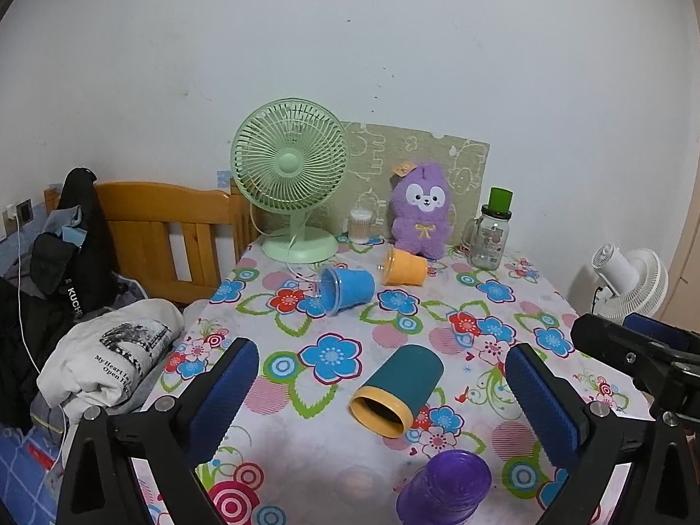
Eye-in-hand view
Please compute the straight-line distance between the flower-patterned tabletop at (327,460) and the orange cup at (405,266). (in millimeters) 364 mm
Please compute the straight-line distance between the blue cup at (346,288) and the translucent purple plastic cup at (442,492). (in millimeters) 325 mm
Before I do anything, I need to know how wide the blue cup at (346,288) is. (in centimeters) 9.2 cm
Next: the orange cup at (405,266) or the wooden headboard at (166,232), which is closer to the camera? The orange cup
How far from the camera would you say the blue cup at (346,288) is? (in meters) 0.446 m
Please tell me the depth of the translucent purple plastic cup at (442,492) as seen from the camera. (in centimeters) 15.6 cm
